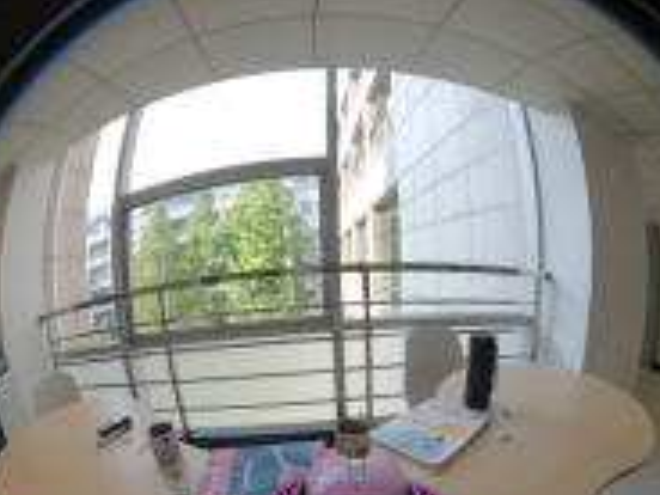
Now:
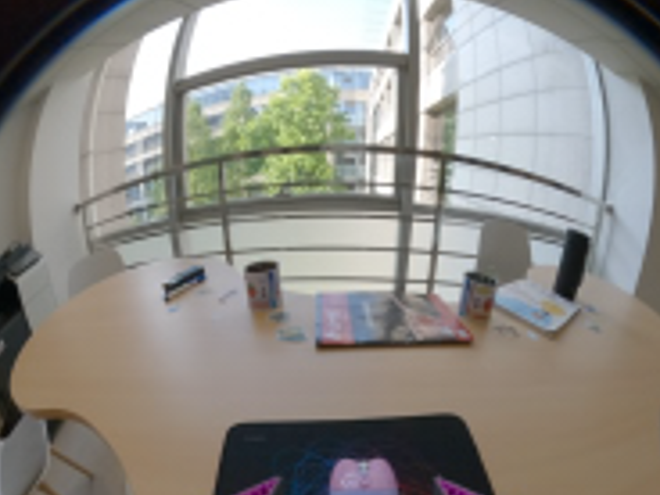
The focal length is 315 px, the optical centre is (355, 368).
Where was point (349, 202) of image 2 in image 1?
[284, 327]
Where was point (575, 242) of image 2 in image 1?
[479, 348]
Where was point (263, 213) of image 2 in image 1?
[204, 342]
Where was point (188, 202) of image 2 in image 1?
[137, 328]
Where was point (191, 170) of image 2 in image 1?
[137, 296]
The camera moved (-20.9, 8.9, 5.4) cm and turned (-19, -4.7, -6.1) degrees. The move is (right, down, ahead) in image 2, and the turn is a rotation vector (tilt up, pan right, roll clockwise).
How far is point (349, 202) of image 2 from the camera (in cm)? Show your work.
In image 1: (284, 327)
Lens distortion: too large to triangulate
Depth ≈ 173.2 cm
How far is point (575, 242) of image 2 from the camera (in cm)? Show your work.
In image 1: (479, 348)
Lens distortion: too large to triangulate
Depth ≈ 66.8 cm
